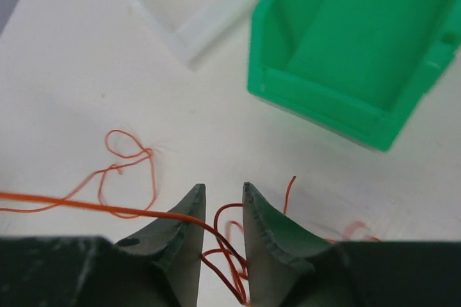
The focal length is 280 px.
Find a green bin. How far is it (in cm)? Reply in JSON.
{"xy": [349, 57], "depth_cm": 24.0}
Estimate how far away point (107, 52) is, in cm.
36.0
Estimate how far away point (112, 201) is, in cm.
31.1
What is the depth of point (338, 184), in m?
0.226
